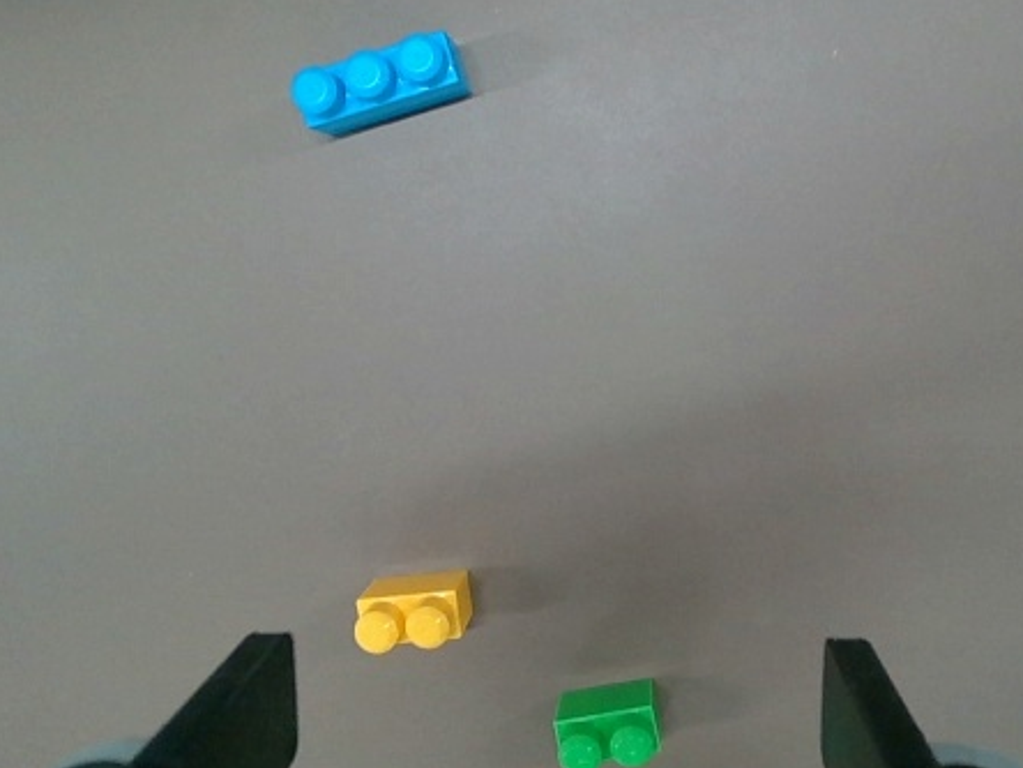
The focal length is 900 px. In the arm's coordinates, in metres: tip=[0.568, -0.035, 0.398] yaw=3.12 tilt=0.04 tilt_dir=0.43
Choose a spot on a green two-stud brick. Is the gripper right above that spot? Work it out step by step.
Green two-stud brick: at (604, 723)
Going straight down, the gripper lands at: (629, 348)
Error right in the image: about -0.019 m
Error up in the image: about -0.225 m
Image right, in the arm's axes = (cos(yaw), sin(yaw)) = (cos(3.12), sin(3.12)) = (-1.000, 0.022)
Image up, in the arm's axes = (-sin(yaw), cos(yaw)) = (-0.022, -1.000)
Move = error right * image right + error up * image up = -0.019 * (-1.000, 0.022) + (-0.225) * (-0.022, -1.000) = (0.024, 0.225) m
Target = tip + move = (0.568, -0.035) + (0.024, 0.225) = (0.592, 0.190) m
Distance to move = sqrt(0.024^2 + 0.225^2) = 0.226 m
Lined up (within 0.02 m)? 0.226 >= 0.02, so no
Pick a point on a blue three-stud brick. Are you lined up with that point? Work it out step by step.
Blue three-stud brick: at (411, 77)
Going straight down, the gripper lands at: (629, 348)
Error right in the image: about -0.124 m
Error up in the image: about 0.166 m
Image right, in the arm's axes = (cos(yaw), sin(yaw)) = (cos(3.12), sin(3.12)) = (-1.000, 0.022)
Image up, in the arm's axes = (-sin(yaw), cos(yaw)) = (-0.022, -1.000)
Move = error right * image right + error up * image up = -0.124 * (-1.000, 0.022) + 0.166 * (-0.022, -1.000) = (0.120, -0.169) m
Target = tip + move = (0.568, -0.035) + (0.120, -0.169) = (0.688, -0.204) m
Distance to move = sqrt(0.120^2 + (-0.169)^2) = 0.207 m
Lined up (within 0.02 m)? 0.207 >= 0.02, so no
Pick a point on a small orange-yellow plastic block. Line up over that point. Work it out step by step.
Small orange-yellow plastic block: at (425, 610)
Going straight down, the gripper lands at: (629, 348)
Error right in the image: about -0.123 m
Error up in the image: about -0.147 m
Image right, in the arm's axes = (cos(yaw), sin(yaw)) = (cos(3.12), sin(3.12)) = (-1.000, 0.022)
Image up, in the arm's axes = (-sin(yaw), cos(yaw)) = (-0.022, -1.000)
Move = error right * image right + error up * image up = -0.123 * (-1.000, 0.022) + (-0.147) * (-0.022, -1.000) = (0.126, 0.144) m
Target = tip + move = (0.568, -0.035) + (0.126, 0.144) = (0.694, 0.109) m
Distance to move = sqrt(0.126^2 + 0.144^2) = 0.191 m
Already lined up (within 0.02 m)? 0.191 >= 0.02, so no
